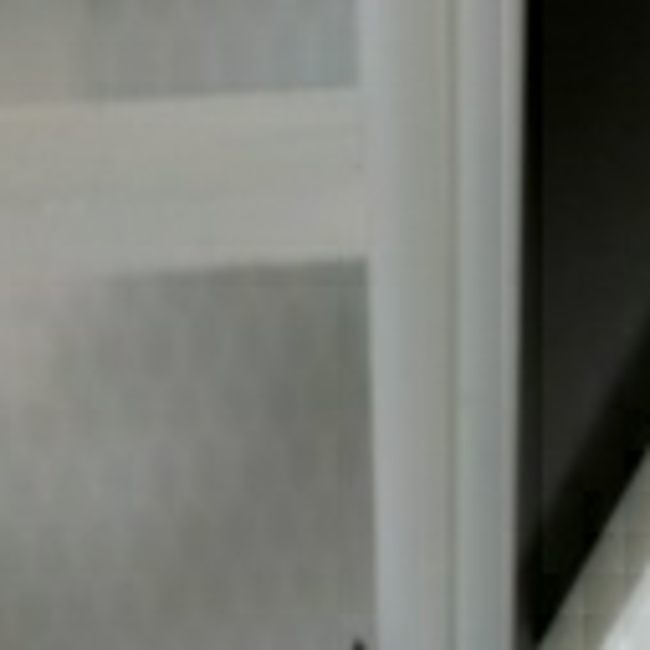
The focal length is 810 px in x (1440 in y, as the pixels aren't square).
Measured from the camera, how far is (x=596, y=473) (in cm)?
11.9

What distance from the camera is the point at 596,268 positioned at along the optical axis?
114 millimetres

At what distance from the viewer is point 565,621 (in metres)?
0.123

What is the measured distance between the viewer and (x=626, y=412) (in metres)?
0.118

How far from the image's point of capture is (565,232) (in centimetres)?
11.4

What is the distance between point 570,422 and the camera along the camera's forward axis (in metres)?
0.118

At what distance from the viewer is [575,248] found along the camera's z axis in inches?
4.48

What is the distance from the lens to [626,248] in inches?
4.48
